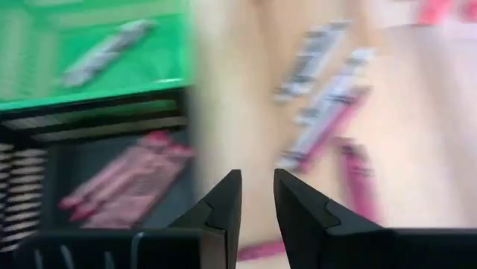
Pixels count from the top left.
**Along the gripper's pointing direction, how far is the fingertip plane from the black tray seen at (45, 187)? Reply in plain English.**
Approximately 69 millimeters.

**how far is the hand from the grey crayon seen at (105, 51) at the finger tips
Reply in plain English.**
Around 192 millimeters to the grey crayon seen at (105, 51).

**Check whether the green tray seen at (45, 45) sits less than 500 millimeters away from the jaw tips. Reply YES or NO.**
YES.

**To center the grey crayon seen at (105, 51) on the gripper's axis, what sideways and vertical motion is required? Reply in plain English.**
The in-plane displacement from the gripper axis to the grey crayon seen at (105, 51) amounts to 129 millimeters left and 51 millimeters up.

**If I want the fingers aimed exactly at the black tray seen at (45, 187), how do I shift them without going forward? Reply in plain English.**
It needs 164 millimeters left and 50 millimeters down.

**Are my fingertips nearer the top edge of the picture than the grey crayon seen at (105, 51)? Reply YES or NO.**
NO.

